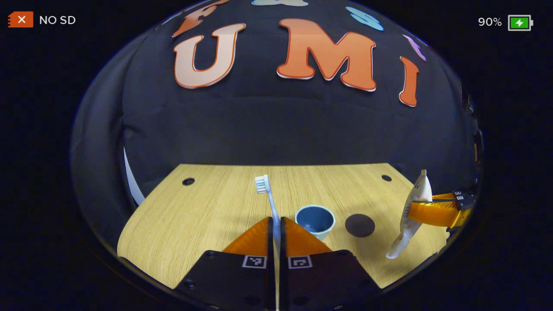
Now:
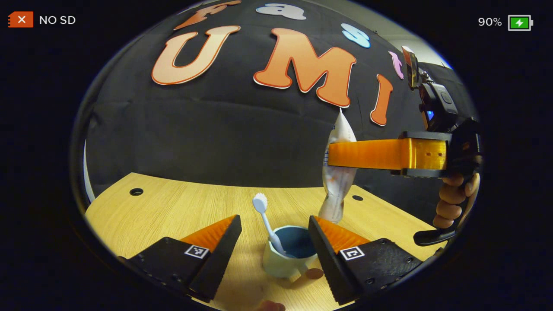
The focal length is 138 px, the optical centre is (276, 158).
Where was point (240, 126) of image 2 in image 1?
[274, 116]
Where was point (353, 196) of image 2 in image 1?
[382, 175]
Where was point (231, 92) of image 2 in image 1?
[260, 86]
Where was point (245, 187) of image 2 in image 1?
[283, 166]
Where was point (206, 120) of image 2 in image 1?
[243, 114]
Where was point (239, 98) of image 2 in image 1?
[268, 91]
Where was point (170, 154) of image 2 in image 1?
[214, 146]
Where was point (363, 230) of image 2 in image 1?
[381, 212]
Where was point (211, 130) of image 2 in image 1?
[248, 122]
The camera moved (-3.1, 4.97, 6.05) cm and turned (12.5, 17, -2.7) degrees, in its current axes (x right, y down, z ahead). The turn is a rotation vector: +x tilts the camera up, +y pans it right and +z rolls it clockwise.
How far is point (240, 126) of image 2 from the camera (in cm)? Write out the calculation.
Match in image 1: (274, 116)
Lens distortion: too large to triangulate
Depth by eye ≈ 44.0 cm
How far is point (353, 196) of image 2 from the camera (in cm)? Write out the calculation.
Match in image 1: (382, 175)
Lens distortion: too large to triangulate
Depth by eye ≈ 55.0 cm
